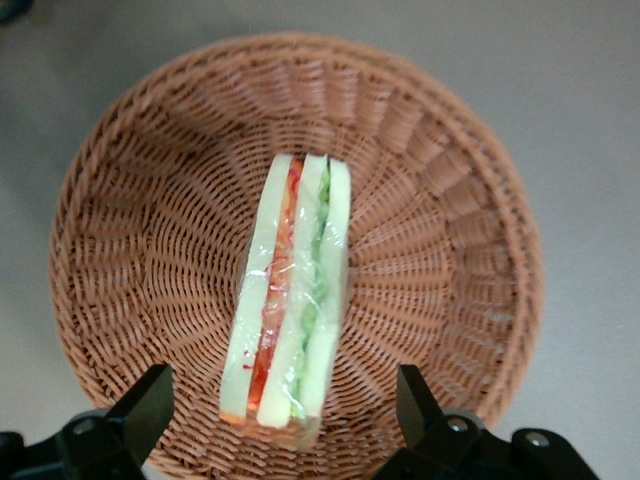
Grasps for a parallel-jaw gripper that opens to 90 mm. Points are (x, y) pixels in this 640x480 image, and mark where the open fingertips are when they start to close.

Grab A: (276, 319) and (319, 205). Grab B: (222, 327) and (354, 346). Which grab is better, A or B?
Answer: B

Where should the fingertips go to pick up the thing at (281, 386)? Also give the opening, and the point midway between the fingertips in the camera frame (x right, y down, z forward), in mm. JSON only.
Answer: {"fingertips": [[226, 293], [360, 317]], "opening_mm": 81, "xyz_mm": [-18, 36, 231]}

